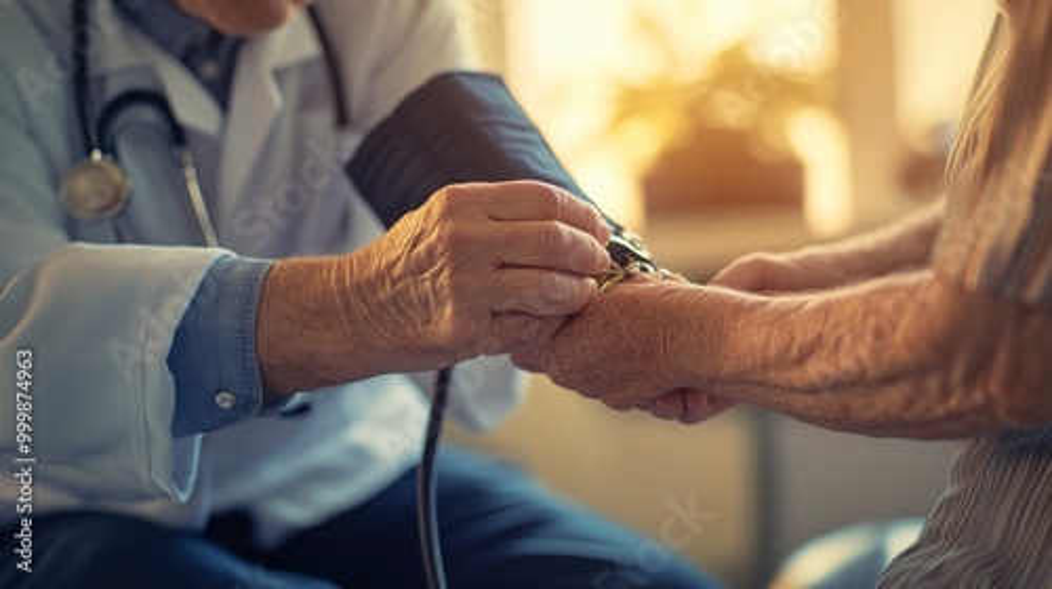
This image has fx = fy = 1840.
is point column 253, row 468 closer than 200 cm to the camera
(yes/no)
yes
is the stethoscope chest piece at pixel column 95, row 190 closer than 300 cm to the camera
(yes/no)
yes
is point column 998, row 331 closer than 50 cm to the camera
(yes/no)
no
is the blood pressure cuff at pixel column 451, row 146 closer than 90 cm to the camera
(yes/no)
no
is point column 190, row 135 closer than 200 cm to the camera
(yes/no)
yes
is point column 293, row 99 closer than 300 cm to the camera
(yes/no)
yes
